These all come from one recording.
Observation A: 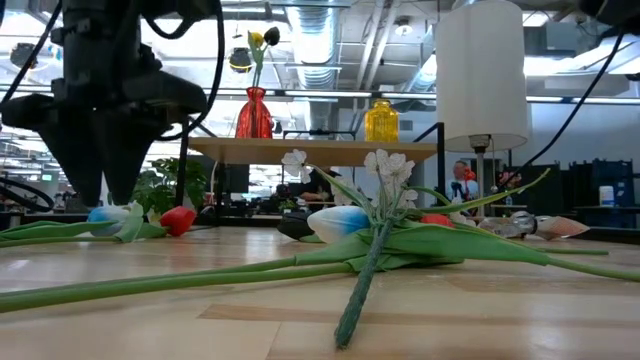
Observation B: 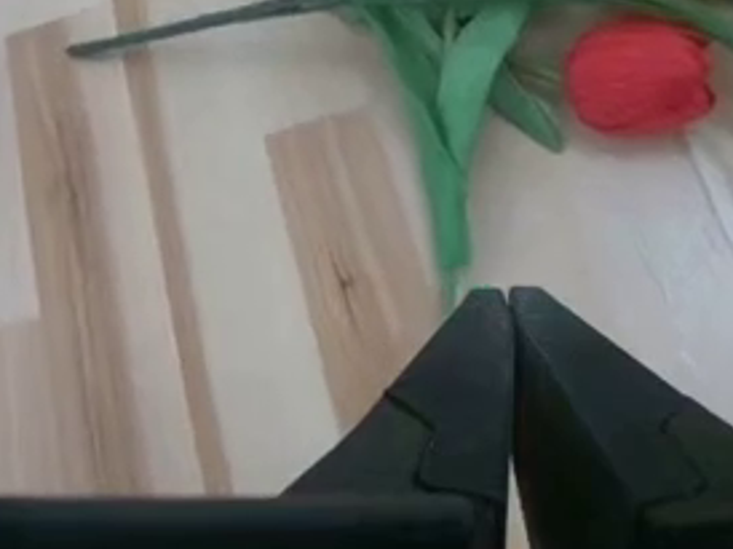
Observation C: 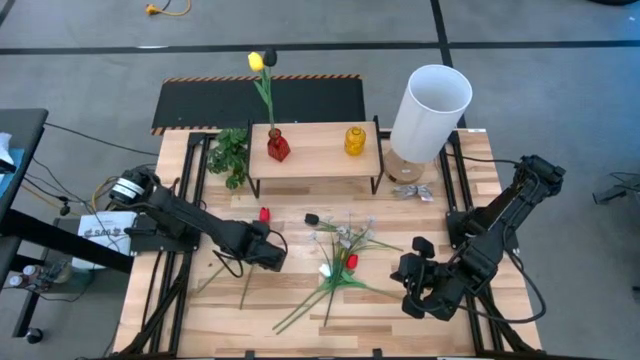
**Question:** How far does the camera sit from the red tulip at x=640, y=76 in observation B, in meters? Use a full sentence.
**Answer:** The z-distance from the camera to the red tulip at x=640, y=76 in observation B is 0.265 metres.

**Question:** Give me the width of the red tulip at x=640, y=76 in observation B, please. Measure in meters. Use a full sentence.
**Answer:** The red tulip at x=640, y=76 in observation B has a width of 0.044 metres.

